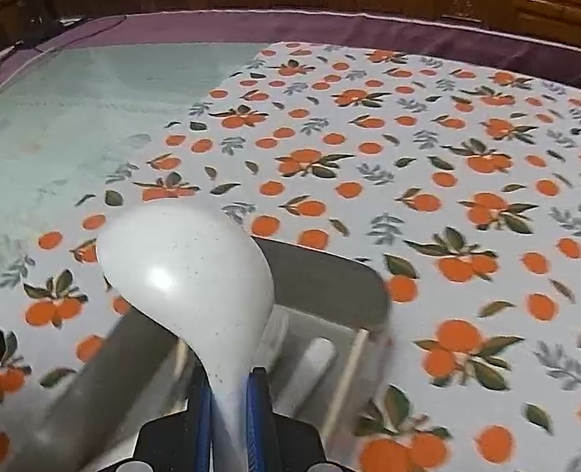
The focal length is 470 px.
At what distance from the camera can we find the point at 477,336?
0.26m

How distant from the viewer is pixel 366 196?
14.42 inches

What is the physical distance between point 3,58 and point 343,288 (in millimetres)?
1575

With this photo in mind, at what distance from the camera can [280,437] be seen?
0.09 meters

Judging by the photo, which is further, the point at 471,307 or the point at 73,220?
the point at 73,220

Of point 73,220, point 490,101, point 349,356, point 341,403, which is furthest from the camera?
point 490,101

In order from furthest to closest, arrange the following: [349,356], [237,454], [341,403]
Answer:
[349,356], [341,403], [237,454]

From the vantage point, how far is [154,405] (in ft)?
0.78

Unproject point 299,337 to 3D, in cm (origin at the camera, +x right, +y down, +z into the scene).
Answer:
(0.6, 5.8, 26.6)

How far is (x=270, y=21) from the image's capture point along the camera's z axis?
113.7 cm

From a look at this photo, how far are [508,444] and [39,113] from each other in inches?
26.94

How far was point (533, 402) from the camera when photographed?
0.22 meters

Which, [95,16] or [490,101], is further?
[95,16]

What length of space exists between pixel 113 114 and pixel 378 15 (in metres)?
0.86

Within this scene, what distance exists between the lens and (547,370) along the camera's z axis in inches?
9.31

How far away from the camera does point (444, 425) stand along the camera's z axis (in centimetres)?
22.0

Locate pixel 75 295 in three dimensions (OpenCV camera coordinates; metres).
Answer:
(-0.154, 0.042, 0.311)

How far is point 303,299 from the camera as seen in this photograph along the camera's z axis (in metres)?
0.27

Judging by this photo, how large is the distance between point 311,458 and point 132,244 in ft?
0.29

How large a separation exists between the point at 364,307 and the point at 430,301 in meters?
0.06

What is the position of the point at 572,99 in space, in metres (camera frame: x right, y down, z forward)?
(0.353, -0.172, 0.489)

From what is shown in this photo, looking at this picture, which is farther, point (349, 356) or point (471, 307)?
point (471, 307)

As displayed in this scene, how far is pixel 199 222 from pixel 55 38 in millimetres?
1649
